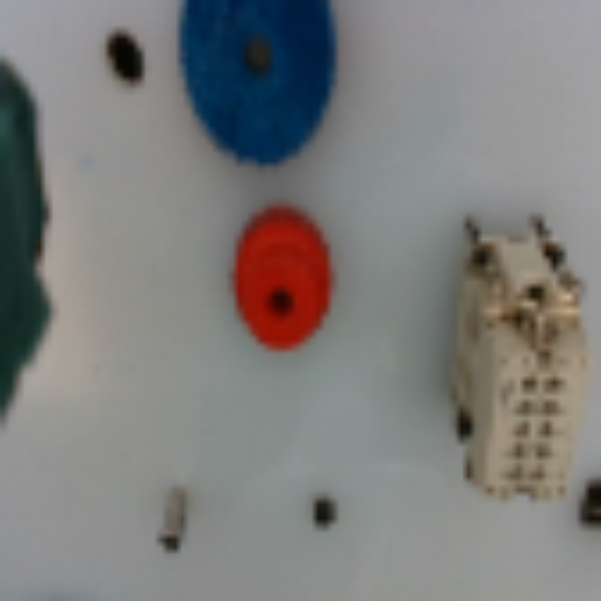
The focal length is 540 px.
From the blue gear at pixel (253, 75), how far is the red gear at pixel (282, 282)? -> 0.110 m.
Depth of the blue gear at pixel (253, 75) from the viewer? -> 0.257 m.
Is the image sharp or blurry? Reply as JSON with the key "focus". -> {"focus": "blurry"}
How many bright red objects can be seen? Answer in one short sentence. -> There is one bright red object.
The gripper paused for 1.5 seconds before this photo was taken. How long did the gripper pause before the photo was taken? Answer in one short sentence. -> The gripper paused for 1.5 seconds.
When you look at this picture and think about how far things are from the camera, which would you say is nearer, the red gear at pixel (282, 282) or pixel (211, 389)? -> The red gear at pixel (282, 282).
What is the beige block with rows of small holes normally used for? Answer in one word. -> Connecting
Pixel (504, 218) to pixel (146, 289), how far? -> 0.219 m.
